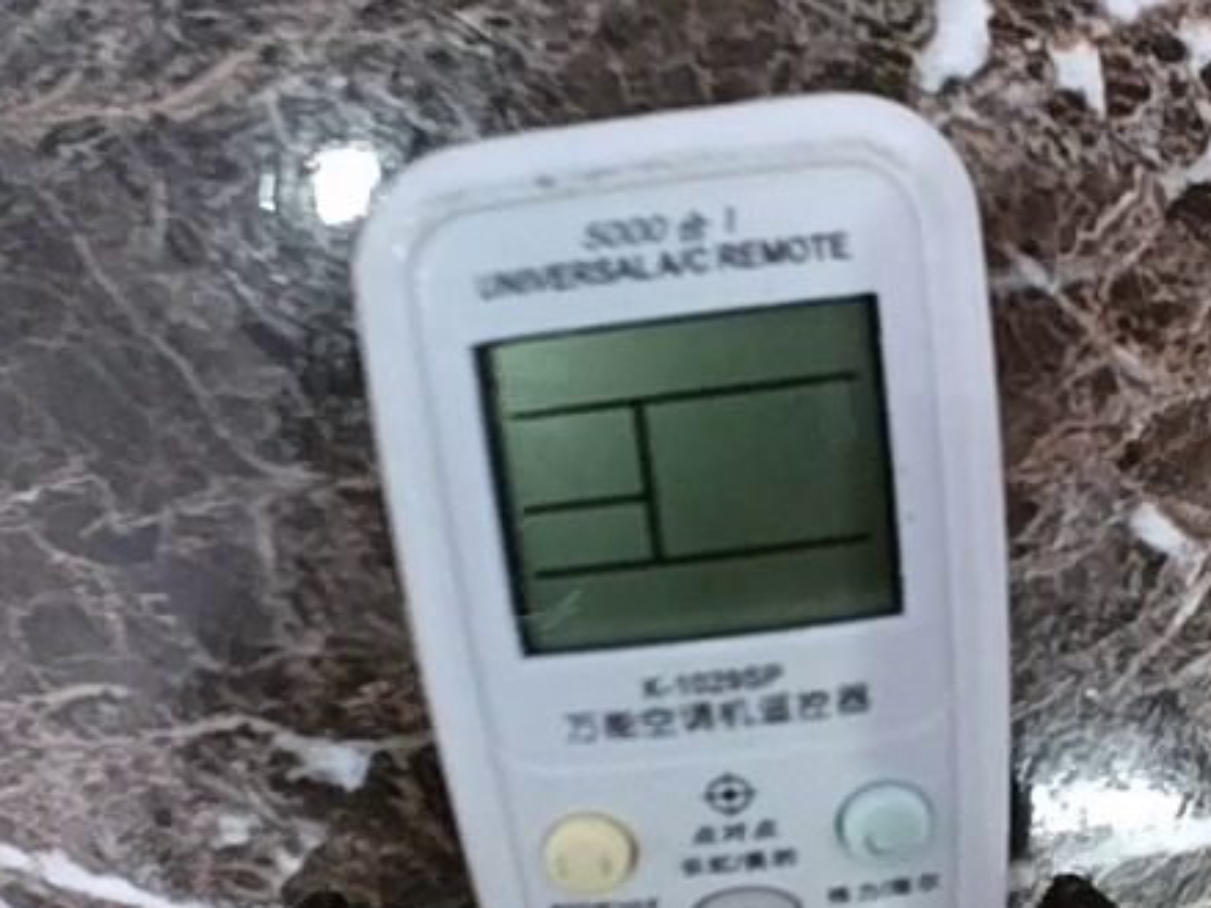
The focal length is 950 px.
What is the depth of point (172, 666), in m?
0.097
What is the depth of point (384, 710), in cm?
9.7
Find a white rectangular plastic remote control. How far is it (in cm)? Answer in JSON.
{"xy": [696, 608], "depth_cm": 7.2}
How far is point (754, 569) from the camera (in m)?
0.072
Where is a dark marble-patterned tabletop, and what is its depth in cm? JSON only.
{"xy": [70, 329], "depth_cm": 9.2}
